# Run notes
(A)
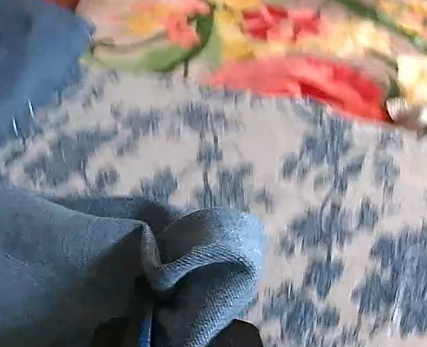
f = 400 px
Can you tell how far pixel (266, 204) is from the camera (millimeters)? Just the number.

188

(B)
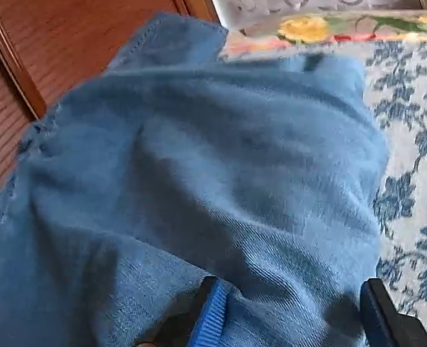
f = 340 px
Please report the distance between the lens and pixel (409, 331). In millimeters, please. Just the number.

74

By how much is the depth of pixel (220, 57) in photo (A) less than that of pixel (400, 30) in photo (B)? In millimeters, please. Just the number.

174

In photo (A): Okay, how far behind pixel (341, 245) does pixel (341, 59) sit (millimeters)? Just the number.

668

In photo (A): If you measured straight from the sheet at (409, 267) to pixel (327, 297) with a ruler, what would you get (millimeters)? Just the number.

39

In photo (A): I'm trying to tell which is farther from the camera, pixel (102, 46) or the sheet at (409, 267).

pixel (102, 46)

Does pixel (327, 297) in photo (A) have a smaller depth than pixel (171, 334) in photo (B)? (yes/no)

no

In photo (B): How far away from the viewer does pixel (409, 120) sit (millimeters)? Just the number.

227

